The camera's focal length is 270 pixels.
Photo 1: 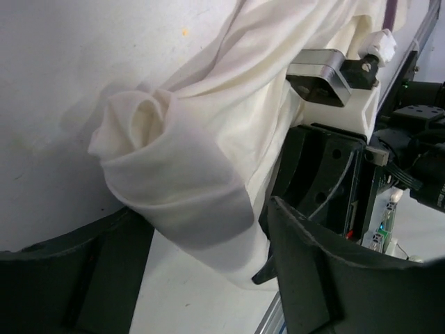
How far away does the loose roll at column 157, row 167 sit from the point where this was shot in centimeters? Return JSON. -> {"value_cm": 10.8}
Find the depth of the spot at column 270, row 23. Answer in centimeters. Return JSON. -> {"value_cm": 15.5}
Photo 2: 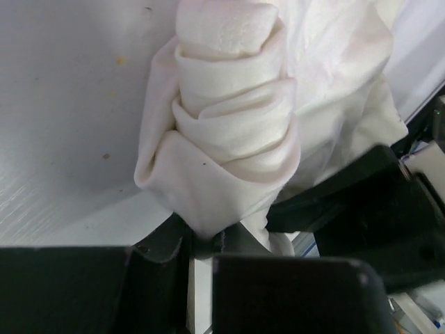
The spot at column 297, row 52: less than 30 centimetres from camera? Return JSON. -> {"value": true}
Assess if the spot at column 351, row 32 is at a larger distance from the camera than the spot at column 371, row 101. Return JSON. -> {"value": false}
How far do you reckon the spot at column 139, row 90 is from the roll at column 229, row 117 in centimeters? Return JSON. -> {"value_cm": 4.4}
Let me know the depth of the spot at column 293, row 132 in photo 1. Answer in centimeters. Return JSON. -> {"value_cm": 22.0}
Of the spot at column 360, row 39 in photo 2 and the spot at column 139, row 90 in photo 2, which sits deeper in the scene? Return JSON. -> {"value": "spot at column 360, row 39 in photo 2"}
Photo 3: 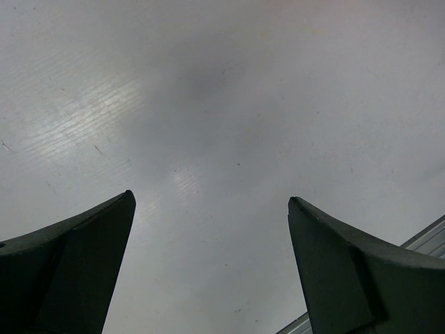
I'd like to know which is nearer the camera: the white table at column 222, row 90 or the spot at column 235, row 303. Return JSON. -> {"value": "white table at column 222, row 90"}
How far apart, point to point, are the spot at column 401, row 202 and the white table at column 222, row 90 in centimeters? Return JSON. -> {"value_cm": 34.2}
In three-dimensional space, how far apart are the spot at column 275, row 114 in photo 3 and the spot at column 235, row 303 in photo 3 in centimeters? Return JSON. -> {"value_cm": 27.6}
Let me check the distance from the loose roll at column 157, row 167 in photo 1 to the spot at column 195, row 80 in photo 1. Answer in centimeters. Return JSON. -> {"value_cm": 6.6}
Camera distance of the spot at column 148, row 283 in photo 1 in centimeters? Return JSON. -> {"value_cm": 16.9}
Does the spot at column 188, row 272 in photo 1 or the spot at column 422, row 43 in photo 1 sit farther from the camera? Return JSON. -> {"value": "spot at column 422, row 43 in photo 1"}
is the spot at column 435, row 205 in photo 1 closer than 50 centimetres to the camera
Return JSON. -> {"value": true}
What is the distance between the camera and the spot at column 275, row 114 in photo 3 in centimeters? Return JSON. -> {"value_cm": 33.8}
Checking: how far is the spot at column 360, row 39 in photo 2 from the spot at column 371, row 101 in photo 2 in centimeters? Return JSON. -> {"value_cm": 7.1}
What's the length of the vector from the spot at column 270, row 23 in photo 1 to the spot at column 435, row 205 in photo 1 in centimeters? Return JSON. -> {"value_cm": 20.3}
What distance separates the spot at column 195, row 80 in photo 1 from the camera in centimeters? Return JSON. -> {"value_cm": 15.1}
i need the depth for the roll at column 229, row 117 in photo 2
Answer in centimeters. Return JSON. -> {"value_cm": 10.2}
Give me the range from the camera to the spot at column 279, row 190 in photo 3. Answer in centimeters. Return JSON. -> {"value_cm": 36.8}
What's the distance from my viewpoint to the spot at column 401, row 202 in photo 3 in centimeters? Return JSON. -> {"value_cm": 43.2}
